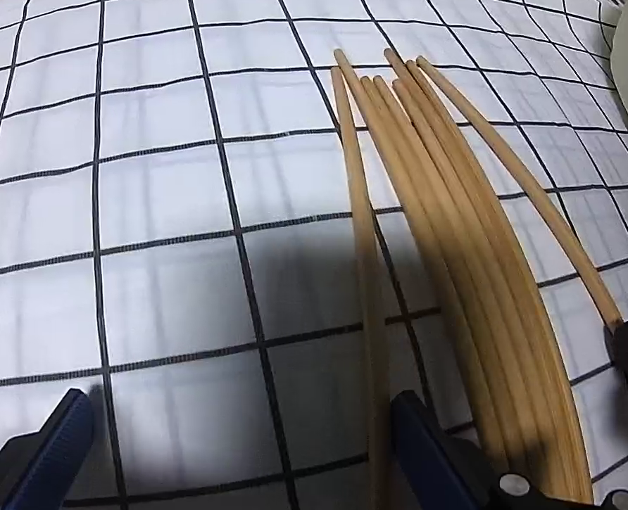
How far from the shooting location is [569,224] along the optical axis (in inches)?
6.68

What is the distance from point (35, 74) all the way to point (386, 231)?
6.84 inches

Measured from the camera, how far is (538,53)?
0.763ft

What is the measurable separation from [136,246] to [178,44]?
0.108 metres

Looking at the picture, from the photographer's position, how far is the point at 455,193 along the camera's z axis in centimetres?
15.9

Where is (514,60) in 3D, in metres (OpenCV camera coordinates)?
(0.123, -0.115, 0.220)

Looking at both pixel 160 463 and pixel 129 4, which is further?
pixel 129 4

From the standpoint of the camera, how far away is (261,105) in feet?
0.551

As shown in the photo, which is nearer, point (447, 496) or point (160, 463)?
point (447, 496)

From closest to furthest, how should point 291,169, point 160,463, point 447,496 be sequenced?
point 447,496, point 160,463, point 291,169

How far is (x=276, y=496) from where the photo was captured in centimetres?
10.6

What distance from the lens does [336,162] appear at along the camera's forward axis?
0.160 metres

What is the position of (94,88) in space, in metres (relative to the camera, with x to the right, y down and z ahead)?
(-0.092, -0.075, 0.161)

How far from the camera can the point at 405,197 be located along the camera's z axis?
15.5 centimetres

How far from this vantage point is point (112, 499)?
96mm

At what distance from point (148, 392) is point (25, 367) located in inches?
1.63

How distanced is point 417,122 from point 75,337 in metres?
0.154

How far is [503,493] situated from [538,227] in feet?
0.403

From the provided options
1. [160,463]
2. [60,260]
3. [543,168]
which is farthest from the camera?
[543,168]

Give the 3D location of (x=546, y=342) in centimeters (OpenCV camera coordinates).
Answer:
(8.6, 3.0, 13.9)

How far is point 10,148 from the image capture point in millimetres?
141

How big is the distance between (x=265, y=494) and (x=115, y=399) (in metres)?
0.051

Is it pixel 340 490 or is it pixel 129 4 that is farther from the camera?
pixel 129 4
